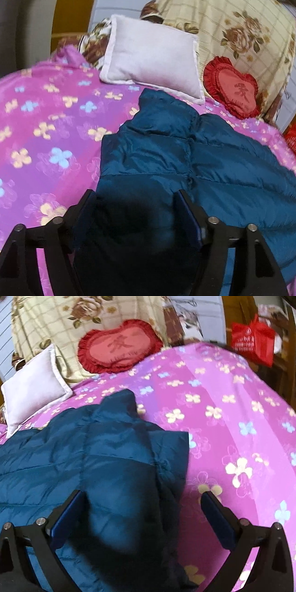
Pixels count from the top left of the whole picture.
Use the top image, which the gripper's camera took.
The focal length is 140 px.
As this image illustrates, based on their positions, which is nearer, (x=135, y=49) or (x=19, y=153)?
(x=19, y=153)

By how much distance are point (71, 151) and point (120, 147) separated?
104mm

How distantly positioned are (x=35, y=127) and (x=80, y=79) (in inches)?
10.34

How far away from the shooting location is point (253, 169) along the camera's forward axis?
0.447ft

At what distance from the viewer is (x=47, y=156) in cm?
17.8

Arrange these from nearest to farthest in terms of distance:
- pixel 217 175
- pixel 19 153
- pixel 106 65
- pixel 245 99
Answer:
1. pixel 217 175
2. pixel 19 153
3. pixel 106 65
4. pixel 245 99

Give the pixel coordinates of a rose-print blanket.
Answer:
(241, 32)

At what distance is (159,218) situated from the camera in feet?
0.340

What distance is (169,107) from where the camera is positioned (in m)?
0.185

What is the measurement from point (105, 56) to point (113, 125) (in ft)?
1.071

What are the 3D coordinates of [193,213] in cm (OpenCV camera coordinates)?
(2.8, 3.9, 7.7)

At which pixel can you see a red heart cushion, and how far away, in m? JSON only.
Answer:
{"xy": [233, 90], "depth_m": 0.652}

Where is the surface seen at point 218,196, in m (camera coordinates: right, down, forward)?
(0.067, 0.045, 0.119)

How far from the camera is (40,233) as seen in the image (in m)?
0.053

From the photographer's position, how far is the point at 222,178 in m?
0.134

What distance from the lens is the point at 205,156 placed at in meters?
0.154

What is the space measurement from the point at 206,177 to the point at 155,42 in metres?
0.524

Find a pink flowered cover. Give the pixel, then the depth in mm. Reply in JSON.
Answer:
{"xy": [19, 137], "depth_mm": 179}

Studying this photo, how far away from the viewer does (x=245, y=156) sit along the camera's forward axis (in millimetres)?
150

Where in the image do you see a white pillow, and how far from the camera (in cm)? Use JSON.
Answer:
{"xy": [152, 65], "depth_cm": 43.6}

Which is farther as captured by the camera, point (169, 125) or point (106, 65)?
point (106, 65)
